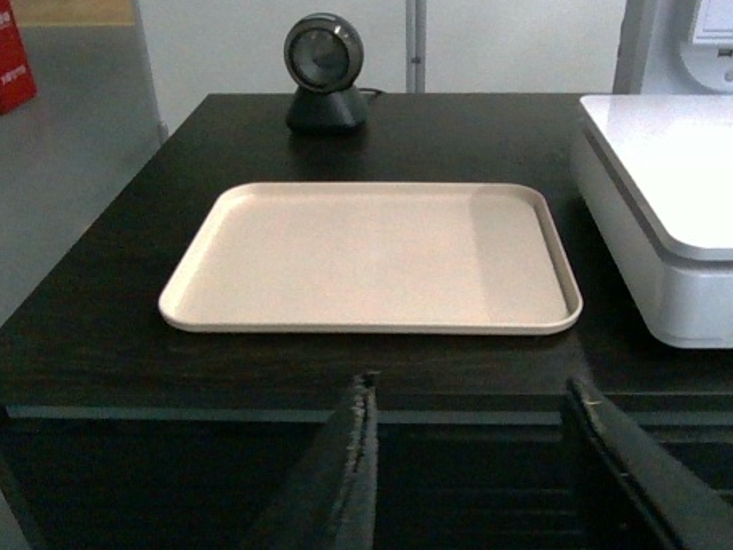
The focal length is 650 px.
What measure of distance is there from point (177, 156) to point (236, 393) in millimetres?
399

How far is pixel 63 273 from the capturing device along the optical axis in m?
0.530

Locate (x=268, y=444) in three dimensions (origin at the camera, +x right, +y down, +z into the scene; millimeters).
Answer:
(-62, 110, 426)

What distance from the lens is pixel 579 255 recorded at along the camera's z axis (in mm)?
516

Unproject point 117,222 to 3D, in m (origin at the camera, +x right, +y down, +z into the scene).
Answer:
(-0.226, -0.049, 0.604)

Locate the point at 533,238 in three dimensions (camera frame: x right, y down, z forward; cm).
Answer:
(14.2, -3.2, 54.0)

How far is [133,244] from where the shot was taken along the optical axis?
568mm

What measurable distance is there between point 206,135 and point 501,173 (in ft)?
1.169

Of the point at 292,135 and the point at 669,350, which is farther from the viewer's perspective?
the point at 292,135

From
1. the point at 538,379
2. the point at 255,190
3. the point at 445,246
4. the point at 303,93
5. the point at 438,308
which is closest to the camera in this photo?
the point at 538,379

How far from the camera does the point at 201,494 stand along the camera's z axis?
0.452 meters

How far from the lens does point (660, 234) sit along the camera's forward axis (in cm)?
38.5

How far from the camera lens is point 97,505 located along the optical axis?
46.8 centimetres

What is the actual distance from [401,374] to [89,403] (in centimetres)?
19.9

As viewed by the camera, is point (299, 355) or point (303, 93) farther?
point (303, 93)

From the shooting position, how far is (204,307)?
47.8 centimetres

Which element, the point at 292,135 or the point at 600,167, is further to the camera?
the point at 292,135

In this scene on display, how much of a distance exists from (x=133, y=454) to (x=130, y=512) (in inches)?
2.14

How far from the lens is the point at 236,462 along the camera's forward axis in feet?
1.429

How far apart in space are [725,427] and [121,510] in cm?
40.7

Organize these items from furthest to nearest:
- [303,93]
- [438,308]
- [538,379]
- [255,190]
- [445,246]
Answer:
[303,93] > [255,190] > [445,246] > [438,308] > [538,379]

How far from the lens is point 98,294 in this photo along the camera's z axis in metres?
0.504

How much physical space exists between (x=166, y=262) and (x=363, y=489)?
1.585 ft
